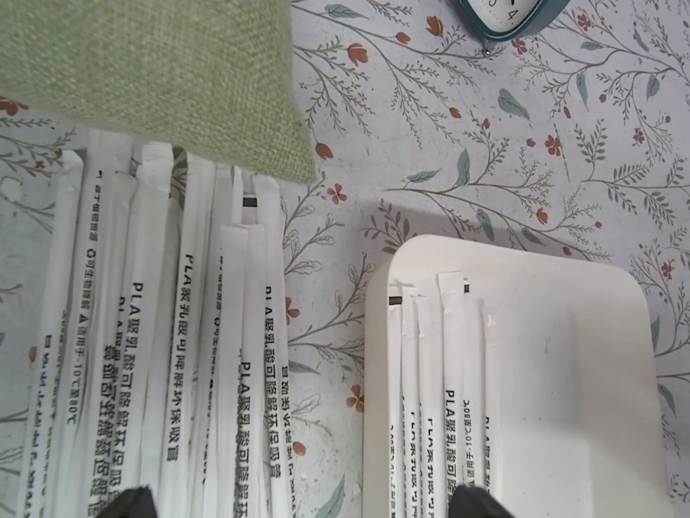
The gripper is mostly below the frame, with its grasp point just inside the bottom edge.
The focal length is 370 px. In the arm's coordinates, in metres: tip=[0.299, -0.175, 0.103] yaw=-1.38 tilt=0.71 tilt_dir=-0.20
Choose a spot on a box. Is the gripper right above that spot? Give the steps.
Box: pixel (569, 371)
Going straight down, the gripper lands at: (256, 444)
Error right in the image ≈ 0.210 m
Error up in the image ≈ 0.030 m
Image right, in the arm's axes = (cos(yaw), sin(yaw)) = (cos(-1.38), sin(-1.38)) = (0.190, -0.982)
Image up, in the arm's axes = (-sin(yaw), cos(yaw)) = (0.982, 0.190)
Move = error right × image right + error up × image up = 0.210 × (0.190, -0.982) + 0.030 × (0.982, 0.190) = (0.069, -0.201) m
New position = tip + move = (0.299, -0.175) + (0.069, -0.201) = (0.368, -0.376) m
Length of the move = √(0.069² + (-0.201)²) = 0.213 m
Lined up (within 0.02 m)? 0.213 ≥ 0.02, so no
